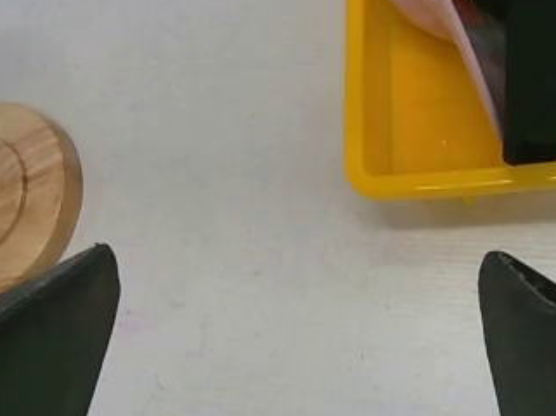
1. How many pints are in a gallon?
Eight pints
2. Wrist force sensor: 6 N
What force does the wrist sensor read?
The wrist force sensor reads 6 N.
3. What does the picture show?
Two dark gripper fingers are spread over a pale surface, with a round wooden object at the left and a yellow tray holding pink and black items at the upper right.
4. Exercise: find the lateral displacement from the fingertips to the shallow yellow tray located at (420, 137). I need it in centimeters.
6.5 to the right
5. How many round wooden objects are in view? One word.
One
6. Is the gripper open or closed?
It's open.
